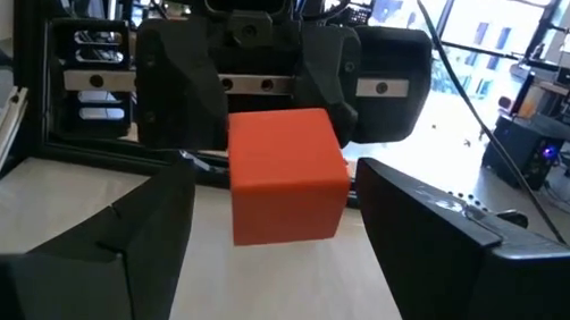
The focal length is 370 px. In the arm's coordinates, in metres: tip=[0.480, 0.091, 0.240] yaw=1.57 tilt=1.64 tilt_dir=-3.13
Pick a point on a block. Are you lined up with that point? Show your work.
Block: at (286, 176)
Going straight down, the gripper lands at: (286, 177)
Offset right in the image ≈ -0.003 m
Offset up in the image ≈ -0.015 m
Image right, in the arm's axes = (cos(yaw), sin(yaw)) = (cos(1.57), sin(1.57)) = (0.001, 1.000)
Image up, in the arm's axes = (-sin(yaw), cos(yaw)) = (-1.000, 0.001)
Move = offset right * image right + offset up * image up = -0.003 * (0.001, 1.000) + (-0.015) * (-1.000, 0.001) = (0.015, -0.003) m
Target = tip + move = (0.480, 0.091) + (0.015, -0.003) = (0.495, 0.088) m
Length of the move = sqrt(0.015^2 + (-0.003)^2) = 0.015 m
Lined up (within 0.02 m)? 0.015 < 0.02, so yes
